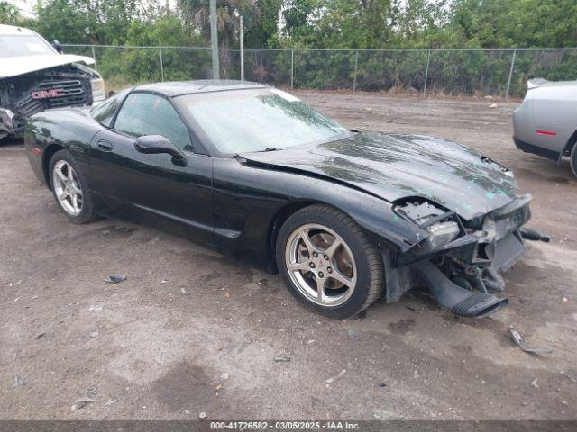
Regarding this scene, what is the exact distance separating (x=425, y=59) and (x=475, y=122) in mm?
7258

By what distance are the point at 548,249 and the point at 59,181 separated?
472 cm

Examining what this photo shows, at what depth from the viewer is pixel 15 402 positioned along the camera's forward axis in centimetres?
236

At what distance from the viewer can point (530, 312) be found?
10.0 ft

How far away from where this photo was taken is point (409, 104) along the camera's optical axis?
15445mm

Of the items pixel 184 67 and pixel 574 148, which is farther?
pixel 184 67

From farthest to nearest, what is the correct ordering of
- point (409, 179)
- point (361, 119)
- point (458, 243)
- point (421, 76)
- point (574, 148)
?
point (421, 76) → point (361, 119) → point (574, 148) → point (409, 179) → point (458, 243)

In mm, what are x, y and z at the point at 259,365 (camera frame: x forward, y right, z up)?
(2609, -164, -841)

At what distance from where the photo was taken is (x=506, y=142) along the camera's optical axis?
8.66m

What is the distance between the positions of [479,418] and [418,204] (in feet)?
3.82

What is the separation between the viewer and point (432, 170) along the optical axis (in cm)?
327

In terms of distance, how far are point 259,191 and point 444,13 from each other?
1996 cm

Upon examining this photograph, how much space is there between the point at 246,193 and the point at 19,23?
27679mm

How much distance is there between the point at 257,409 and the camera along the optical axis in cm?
230

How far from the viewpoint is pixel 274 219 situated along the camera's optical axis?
312cm

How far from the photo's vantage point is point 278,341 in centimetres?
281

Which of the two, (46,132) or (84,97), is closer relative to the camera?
(46,132)

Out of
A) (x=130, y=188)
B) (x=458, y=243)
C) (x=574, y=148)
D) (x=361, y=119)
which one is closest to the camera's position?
(x=458, y=243)

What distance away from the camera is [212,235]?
11.4 ft

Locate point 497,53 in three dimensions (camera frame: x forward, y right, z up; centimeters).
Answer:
(1653, 741, 578)

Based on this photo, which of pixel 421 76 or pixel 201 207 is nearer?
pixel 201 207

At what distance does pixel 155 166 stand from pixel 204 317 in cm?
133

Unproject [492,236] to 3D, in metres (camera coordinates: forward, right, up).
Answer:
(2.80, 1.23, -0.12)
